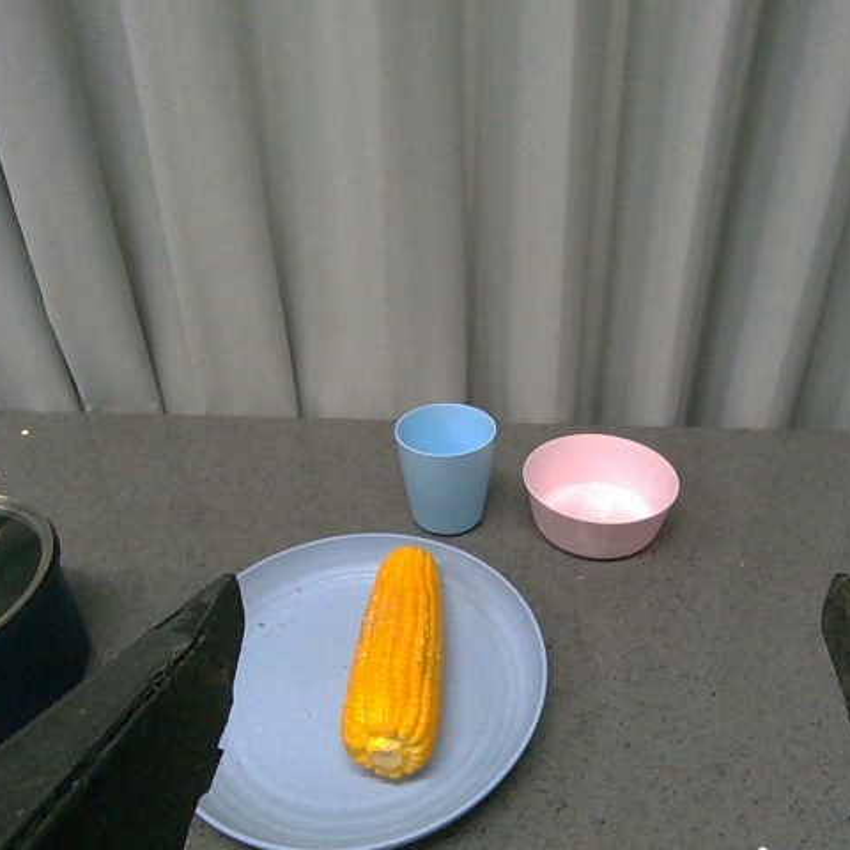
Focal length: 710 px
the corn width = 4.9cm
